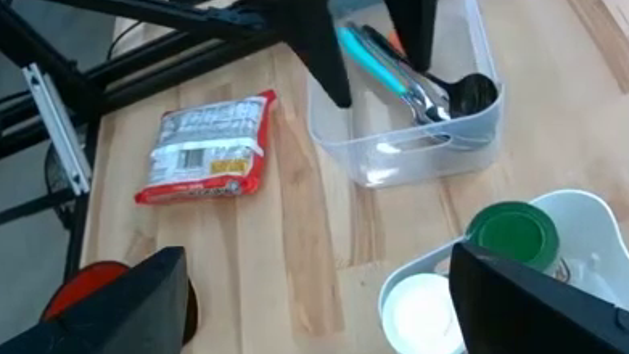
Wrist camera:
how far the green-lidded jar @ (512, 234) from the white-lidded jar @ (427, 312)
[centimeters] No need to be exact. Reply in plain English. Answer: I'd say 6cm.
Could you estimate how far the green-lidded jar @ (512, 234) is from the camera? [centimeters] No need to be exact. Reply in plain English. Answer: 27cm.
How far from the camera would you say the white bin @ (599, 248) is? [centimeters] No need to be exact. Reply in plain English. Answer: 32cm from the camera.
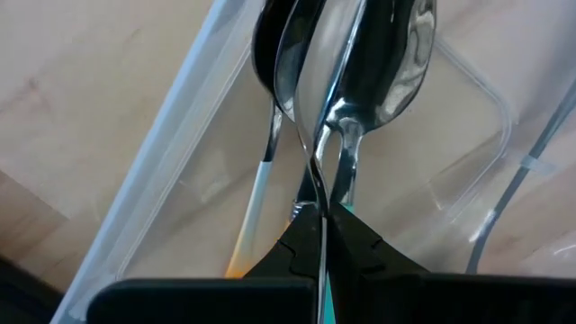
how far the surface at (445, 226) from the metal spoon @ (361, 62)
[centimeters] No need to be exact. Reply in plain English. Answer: I'd say 10cm.
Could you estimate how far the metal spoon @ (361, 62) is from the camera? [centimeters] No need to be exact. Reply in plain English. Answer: 10cm.
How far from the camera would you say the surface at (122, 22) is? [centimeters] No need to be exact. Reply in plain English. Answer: 10cm from the camera.
